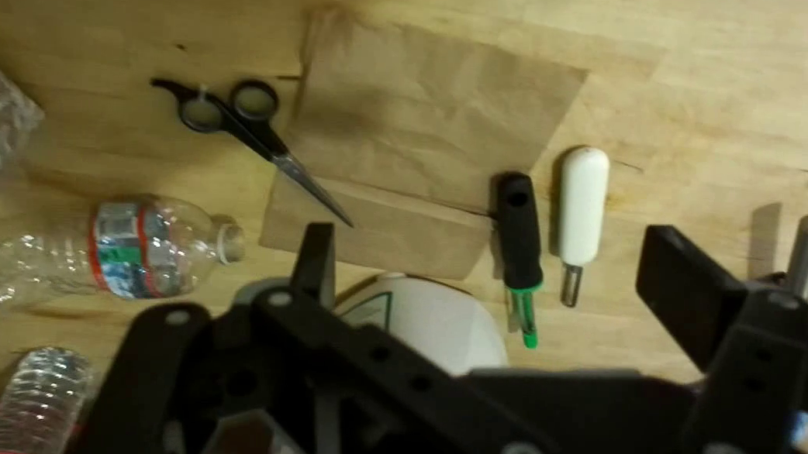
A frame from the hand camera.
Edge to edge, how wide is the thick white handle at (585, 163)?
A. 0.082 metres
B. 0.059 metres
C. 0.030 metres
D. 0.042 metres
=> C. 0.030 metres
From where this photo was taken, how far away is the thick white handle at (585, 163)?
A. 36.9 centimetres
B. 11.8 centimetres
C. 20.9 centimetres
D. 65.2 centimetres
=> A. 36.9 centimetres
